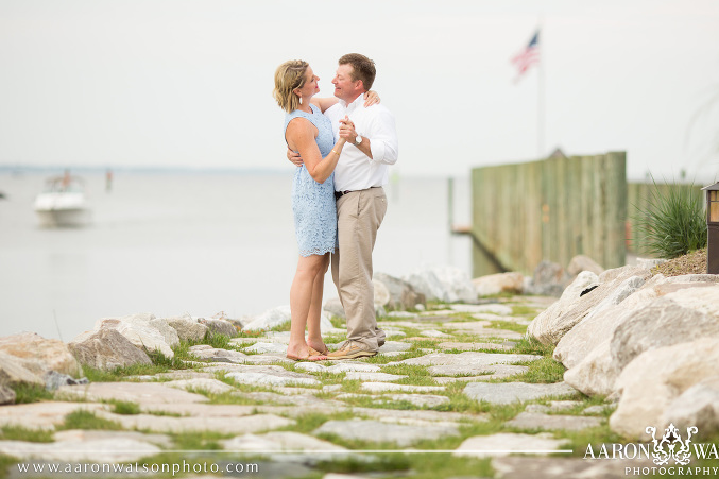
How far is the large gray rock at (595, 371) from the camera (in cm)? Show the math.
Edge pixels: (564, 381), (610, 344)
Actual span ≈ 31.7 cm
Apparent span = √((610 − 564)² + (381 − 344)²) = 59 px
Focal length ≈ 1660 px
Distance = focal length × actual span ÷ apparent span = 1660 × 31.7 ÷ 59 = 891.9 cm
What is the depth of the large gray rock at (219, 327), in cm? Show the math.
Edge pixels: (197, 321), (237, 329)
Actual span ≈ 34.2 cm
Apparent span = √((237 − 197)² + (329 − 321)²) = 41 px
Distance = focal length × actual span ÷ apparent span = 1660 × 34.2 ÷ 41 = 1384.7 cm
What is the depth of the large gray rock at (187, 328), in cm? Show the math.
Edge pixels: (167, 317), (202, 340)
Actual span ≈ 33.3 cm
Apparent span = √((202 − 167)² + (340 − 317)²) = 42 px
Distance = focal length × actual span ÷ apparent span = 1660 × 33.3 ÷ 42 = 1316.1 cm
